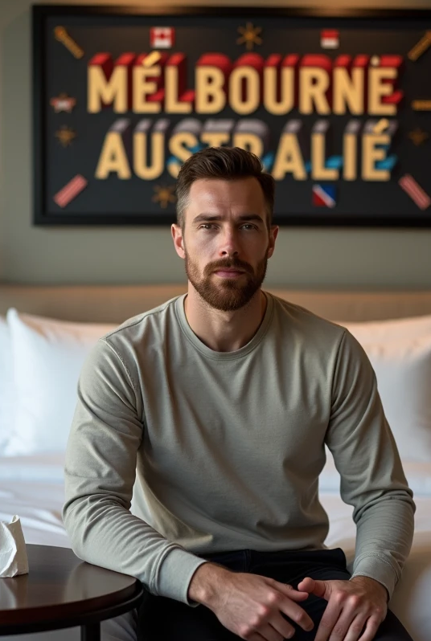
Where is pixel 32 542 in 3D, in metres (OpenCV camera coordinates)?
(-0.42, 0.51, 2.13)

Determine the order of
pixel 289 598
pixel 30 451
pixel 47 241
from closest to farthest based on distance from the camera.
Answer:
pixel 289 598
pixel 30 451
pixel 47 241

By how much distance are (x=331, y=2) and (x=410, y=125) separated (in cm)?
55

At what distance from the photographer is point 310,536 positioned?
1878 mm

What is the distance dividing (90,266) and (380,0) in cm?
148

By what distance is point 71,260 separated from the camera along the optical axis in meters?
3.62

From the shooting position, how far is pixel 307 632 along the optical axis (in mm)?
1646

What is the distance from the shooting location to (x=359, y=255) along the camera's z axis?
3601 millimetres

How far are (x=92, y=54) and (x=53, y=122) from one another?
0.29 meters

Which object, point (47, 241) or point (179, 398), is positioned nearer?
point (179, 398)

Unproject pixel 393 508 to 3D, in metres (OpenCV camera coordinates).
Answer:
(0.35, 0.37, 1.81)

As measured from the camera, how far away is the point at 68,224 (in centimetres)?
359

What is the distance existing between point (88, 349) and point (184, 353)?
1308 mm

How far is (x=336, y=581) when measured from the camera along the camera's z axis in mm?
1609

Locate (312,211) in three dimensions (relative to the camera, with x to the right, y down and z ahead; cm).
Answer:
(37, -41, 358)

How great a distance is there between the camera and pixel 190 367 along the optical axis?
1.86 m

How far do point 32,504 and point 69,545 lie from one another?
0.37 metres

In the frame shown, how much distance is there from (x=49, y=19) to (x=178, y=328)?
2.08 metres

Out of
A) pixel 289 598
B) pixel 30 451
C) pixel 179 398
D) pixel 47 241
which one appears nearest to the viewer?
pixel 289 598

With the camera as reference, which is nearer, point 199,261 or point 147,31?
point 199,261

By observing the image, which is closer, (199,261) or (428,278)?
(199,261)

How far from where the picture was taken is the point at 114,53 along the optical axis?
140 inches

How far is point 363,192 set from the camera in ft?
11.7
